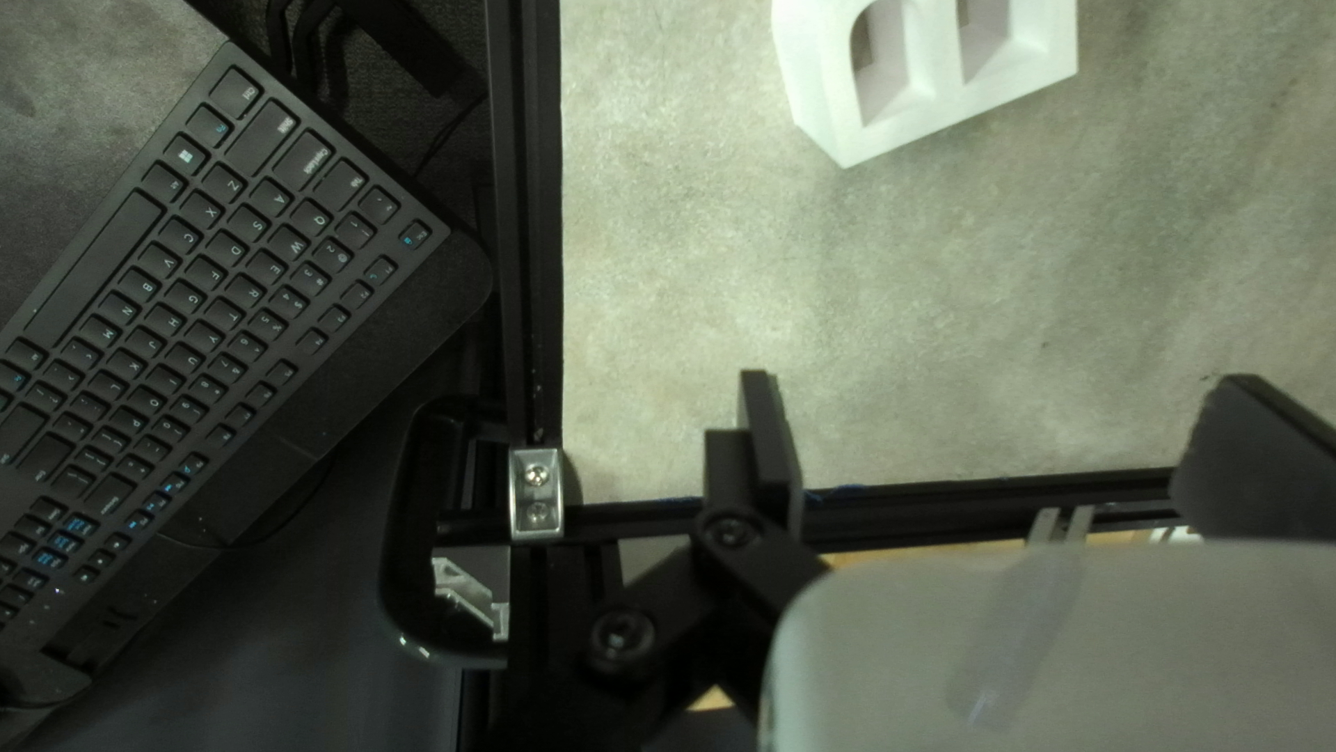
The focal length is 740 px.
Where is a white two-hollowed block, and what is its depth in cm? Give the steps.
Position in the image: (897, 66)
Endpoints: (785, 83), (1051, 83)
Span in pixels = 1051 − 785 = 266 px
Physical span ≈ 6.8 cm
Distance = focal length × physical span / span in pixels = 740 × 6.8 / 266 = 18.9 cm
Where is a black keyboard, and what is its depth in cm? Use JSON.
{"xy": [257, 236], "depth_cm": 37.7}
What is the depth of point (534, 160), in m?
0.22
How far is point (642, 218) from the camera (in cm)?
23.5
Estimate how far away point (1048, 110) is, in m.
0.24
